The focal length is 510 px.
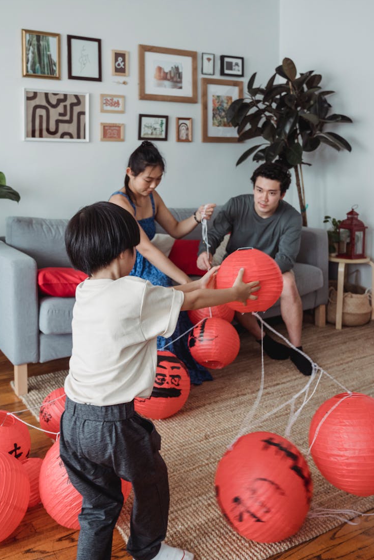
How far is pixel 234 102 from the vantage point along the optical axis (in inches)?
144

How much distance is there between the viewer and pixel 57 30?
3.19 m

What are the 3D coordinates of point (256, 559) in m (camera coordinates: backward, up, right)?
(-1.43, -0.78, 0.19)

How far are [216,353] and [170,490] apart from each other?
2.11 feet

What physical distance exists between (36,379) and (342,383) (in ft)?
5.14

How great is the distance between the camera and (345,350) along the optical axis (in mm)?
3085

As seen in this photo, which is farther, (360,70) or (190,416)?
(360,70)

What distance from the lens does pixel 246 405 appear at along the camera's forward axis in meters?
2.36

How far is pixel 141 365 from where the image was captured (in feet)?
4.11

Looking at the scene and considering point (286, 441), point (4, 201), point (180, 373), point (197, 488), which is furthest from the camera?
point (4, 201)

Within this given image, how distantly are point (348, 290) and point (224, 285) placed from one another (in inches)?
92.8

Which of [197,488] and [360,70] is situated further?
[360,70]

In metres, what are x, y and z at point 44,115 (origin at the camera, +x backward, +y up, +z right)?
(-3.20, 1.02, -0.89)

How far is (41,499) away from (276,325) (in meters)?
2.34

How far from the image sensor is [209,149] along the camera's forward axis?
3.93 m

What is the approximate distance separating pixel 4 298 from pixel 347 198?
102 inches

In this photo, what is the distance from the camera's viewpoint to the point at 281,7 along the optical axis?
4.16 metres

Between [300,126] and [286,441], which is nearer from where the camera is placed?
[286,441]

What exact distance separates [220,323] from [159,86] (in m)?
2.08

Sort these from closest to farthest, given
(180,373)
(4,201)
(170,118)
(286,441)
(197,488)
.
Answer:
(286,441) < (197,488) < (180,373) < (4,201) < (170,118)

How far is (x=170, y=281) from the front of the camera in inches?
104

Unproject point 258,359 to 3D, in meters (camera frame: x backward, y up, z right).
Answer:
(-2.95, -0.46, 0.41)

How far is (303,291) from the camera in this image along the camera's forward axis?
3.26 metres
